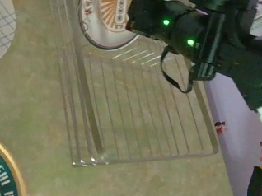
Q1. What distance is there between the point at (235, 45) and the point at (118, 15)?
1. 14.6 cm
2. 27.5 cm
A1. 2.

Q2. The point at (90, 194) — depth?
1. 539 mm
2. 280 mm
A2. 1.

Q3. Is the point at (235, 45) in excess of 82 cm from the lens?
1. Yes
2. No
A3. 2.

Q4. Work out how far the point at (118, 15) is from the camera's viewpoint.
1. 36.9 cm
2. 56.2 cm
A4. 2.

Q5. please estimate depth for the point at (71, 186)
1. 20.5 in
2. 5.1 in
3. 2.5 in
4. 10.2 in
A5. 1.

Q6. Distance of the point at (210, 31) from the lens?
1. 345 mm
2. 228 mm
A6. 1.

